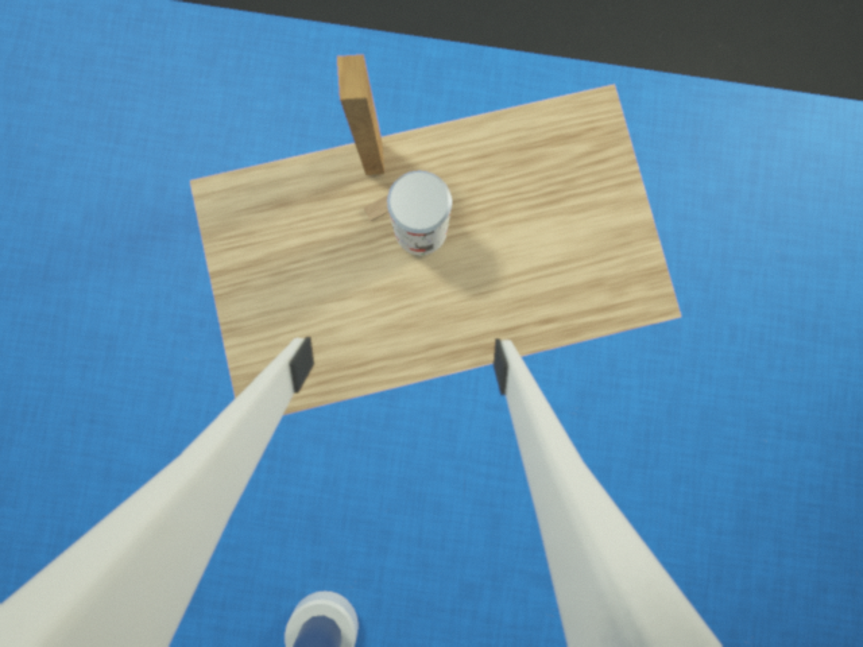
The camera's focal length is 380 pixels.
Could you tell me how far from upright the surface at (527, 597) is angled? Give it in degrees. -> roughly 90°
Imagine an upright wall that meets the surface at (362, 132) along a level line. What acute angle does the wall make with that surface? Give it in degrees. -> roughly 0°
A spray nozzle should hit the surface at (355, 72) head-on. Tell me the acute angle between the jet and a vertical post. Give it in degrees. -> roughly 0°
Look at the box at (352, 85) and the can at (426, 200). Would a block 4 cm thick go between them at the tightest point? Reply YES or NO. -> YES
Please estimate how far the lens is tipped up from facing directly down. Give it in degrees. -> roughly 4°
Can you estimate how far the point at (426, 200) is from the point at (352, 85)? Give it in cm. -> roughly 13 cm
